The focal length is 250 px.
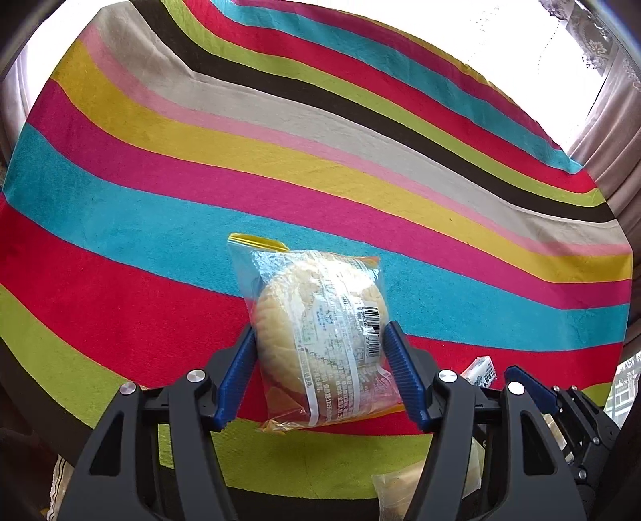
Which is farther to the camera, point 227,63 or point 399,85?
point 399,85

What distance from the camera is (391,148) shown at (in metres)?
0.259

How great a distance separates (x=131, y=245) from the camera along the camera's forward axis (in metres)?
0.135

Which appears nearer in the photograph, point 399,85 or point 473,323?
point 473,323

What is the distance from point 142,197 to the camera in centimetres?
15.3

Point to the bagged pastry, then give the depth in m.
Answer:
(321, 336), 0.096 m

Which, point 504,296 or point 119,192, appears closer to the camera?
point 119,192

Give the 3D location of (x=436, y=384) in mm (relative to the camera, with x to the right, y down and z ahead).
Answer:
(39, 40, 70)

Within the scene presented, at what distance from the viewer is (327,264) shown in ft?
0.385

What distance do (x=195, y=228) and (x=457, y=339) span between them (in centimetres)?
20.9

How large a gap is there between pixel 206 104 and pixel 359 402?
28.9cm

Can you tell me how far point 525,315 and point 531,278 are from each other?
0.074m

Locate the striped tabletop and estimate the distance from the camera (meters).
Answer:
(281, 168), 0.201 meters

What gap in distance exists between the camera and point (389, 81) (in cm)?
29.7

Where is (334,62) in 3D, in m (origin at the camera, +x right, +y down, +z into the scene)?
(0.019, -0.300, 0.271)

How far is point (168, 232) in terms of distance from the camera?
148 mm

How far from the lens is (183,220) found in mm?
155

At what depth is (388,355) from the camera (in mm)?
99

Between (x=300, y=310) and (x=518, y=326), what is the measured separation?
23.2 centimetres
